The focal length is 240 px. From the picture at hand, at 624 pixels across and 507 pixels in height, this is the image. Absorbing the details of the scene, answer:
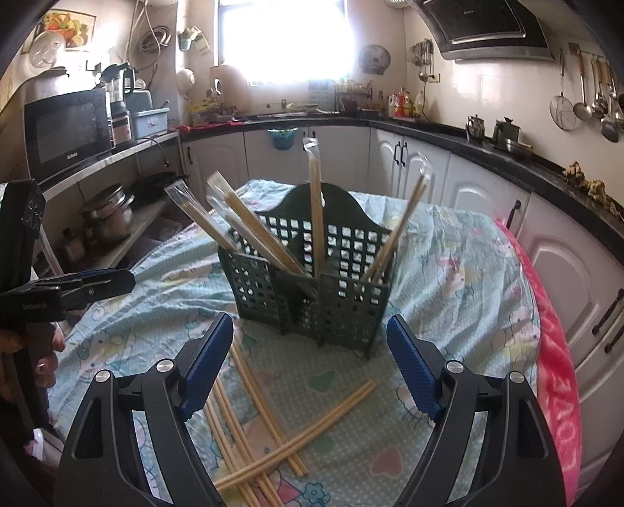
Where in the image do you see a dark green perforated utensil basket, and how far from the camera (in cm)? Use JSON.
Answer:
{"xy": [316, 288], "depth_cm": 22.0}

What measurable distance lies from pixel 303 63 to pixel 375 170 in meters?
1.18

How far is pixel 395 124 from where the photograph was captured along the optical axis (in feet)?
3.47

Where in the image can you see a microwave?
(66,132)

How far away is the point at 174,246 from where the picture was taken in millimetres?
448

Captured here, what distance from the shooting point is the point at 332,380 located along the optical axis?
8.86 inches

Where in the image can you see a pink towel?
(553,351)

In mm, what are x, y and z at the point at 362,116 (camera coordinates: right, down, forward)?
(385, -1034, 1533)

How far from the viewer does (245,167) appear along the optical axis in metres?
1.45

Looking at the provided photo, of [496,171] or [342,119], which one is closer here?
[496,171]

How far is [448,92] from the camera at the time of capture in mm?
1171

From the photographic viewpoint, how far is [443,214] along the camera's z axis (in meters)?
0.53

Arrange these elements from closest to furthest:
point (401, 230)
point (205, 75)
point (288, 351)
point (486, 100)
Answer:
1. point (401, 230)
2. point (288, 351)
3. point (486, 100)
4. point (205, 75)

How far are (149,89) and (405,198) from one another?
6.315ft

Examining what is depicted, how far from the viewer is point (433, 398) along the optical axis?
6.5cm

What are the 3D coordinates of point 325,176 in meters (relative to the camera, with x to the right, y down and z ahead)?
(0.106, -0.544, 1.562)

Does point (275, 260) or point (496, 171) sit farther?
point (496, 171)

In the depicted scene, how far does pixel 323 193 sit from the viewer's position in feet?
0.80

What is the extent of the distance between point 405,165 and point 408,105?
0.80m

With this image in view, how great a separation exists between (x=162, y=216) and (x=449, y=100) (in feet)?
6.62
